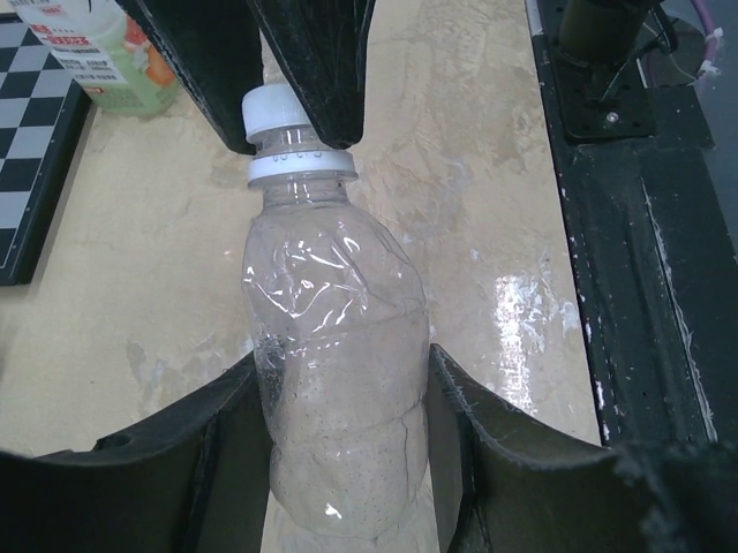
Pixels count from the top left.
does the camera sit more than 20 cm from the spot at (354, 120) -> No.
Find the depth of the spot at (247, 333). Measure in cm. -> 33.6 cm.
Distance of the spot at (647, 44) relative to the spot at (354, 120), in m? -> 0.382 m.
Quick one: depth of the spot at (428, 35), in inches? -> 17.3 in.
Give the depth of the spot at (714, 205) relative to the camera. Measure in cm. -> 33.4 cm.
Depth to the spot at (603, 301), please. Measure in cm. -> 31.8 cm.
